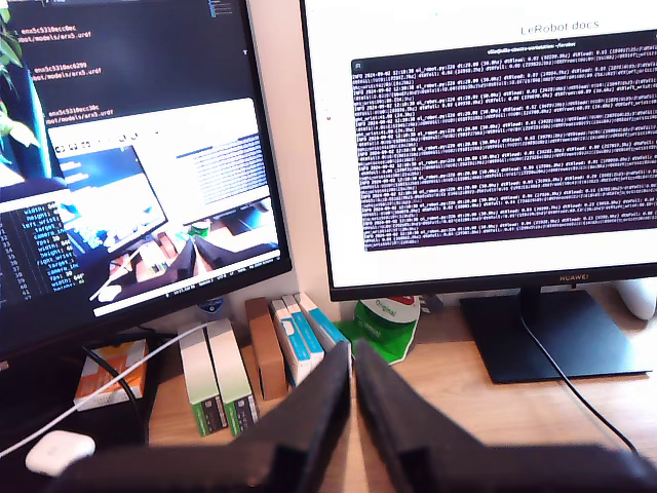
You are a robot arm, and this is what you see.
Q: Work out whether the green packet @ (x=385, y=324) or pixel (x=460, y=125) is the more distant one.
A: the green packet @ (x=385, y=324)
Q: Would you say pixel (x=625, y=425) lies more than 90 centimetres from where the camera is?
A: no
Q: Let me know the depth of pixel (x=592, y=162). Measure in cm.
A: 48.1 centimetres
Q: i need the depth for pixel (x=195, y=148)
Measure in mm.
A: 494 millimetres
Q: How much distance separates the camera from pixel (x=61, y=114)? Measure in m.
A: 0.420 metres
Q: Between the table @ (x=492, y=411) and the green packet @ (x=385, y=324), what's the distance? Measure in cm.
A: 17.9 centimetres
